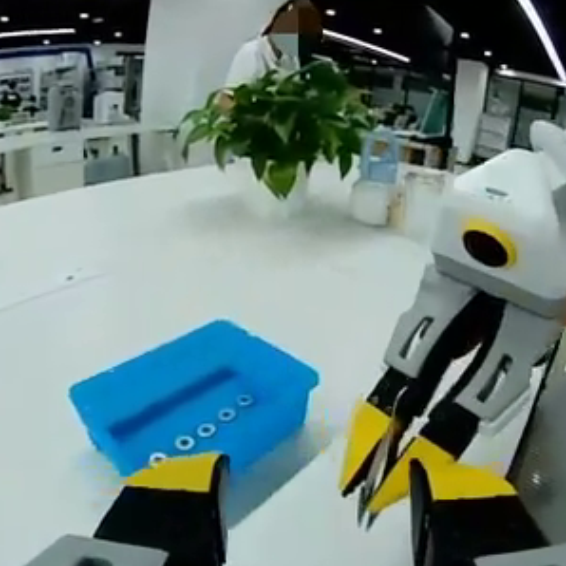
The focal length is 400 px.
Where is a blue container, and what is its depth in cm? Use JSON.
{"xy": [219, 378], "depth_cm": 35.8}
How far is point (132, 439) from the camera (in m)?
0.273
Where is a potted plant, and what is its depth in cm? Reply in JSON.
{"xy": [283, 122], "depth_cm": 67.3}
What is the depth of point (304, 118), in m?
0.707
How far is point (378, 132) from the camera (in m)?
0.808
